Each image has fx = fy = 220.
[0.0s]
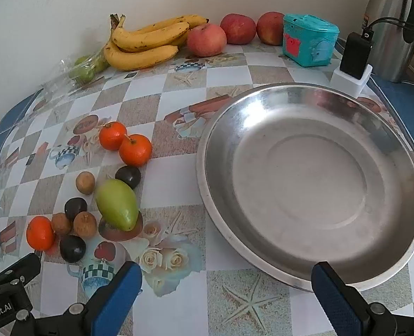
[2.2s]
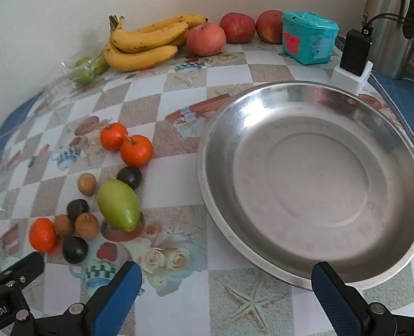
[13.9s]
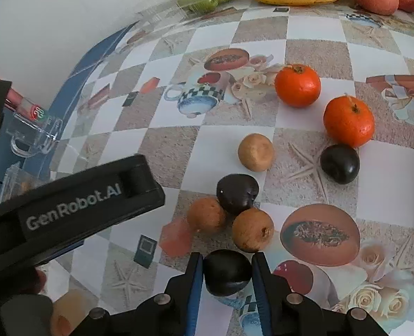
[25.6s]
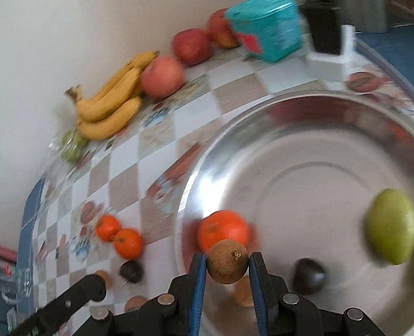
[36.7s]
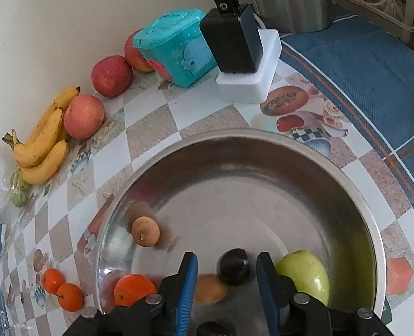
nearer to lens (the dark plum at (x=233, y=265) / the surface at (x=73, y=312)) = dark plum at (x=233, y=265)
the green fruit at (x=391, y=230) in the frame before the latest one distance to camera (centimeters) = 9.5
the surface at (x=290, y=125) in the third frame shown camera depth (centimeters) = 15.6
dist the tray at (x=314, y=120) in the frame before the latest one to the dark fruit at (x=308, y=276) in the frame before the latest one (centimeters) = 14.1
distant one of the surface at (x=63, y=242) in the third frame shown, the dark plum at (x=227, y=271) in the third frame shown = dark plum at (x=227, y=271) in the third frame shown
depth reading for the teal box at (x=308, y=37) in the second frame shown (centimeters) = 27.1
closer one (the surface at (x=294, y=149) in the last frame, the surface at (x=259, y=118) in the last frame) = surface at (x=294, y=149) in the last frame
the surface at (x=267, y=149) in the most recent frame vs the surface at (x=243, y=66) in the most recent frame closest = surface at (x=267, y=149) in the most recent frame
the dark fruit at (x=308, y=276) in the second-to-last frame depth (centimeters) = 11.8
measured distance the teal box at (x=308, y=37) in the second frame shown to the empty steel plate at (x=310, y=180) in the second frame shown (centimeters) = 24.7
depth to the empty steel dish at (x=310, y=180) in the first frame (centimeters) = 19.4
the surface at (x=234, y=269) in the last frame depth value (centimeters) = 12.4
